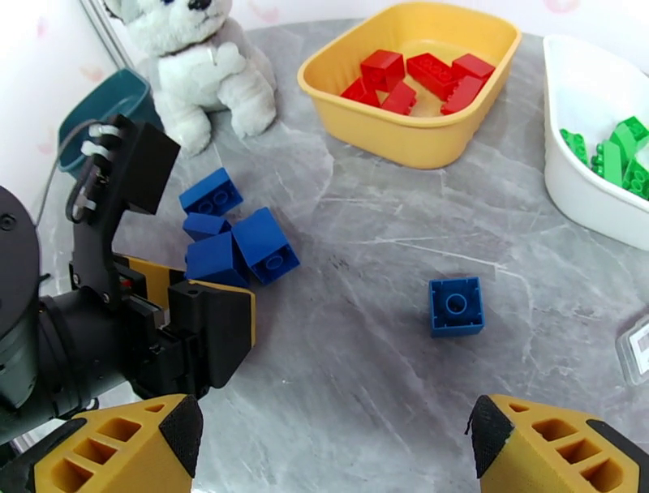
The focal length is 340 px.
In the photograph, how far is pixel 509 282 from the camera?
8.37 inches

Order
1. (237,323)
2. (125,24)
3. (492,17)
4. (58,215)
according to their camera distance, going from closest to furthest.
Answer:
(237,323) < (125,24) < (492,17) < (58,215)

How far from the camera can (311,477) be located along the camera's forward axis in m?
0.175

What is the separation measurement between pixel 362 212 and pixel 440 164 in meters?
0.074

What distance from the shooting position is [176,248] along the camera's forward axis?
28.4 cm

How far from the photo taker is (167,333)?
0.151 m

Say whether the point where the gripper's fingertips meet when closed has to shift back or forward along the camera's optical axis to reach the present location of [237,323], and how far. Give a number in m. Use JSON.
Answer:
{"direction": "forward", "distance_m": 0.094}

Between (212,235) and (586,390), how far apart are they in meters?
0.291

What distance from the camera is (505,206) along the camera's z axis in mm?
242

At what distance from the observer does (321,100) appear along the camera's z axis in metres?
0.256

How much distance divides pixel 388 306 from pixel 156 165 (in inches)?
6.47

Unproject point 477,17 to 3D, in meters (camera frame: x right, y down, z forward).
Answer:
(0.169, -0.270, 0.299)

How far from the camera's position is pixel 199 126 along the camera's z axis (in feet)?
1.071

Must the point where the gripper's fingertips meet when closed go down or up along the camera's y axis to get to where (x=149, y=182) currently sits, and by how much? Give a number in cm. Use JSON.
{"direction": "up", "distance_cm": 8.2}

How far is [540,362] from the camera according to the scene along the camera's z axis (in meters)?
0.181

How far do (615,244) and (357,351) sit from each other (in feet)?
0.742

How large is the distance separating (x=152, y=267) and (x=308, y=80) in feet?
0.661

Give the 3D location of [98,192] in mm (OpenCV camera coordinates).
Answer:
(-112, -27, 131)

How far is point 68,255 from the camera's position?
320mm

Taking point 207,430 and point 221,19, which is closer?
point 207,430

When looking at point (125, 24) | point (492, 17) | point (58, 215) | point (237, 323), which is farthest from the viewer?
point (58, 215)

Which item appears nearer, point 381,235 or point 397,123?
point 397,123

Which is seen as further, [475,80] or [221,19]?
[475,80]

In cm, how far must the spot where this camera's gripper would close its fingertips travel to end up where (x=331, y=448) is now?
11.9

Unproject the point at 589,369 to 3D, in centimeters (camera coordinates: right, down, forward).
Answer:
(17.3, 8.2, 16.8)

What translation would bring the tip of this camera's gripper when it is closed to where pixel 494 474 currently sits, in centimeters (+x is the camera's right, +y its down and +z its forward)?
(4.4, 1.6, -1.8)

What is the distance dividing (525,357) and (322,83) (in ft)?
0.939
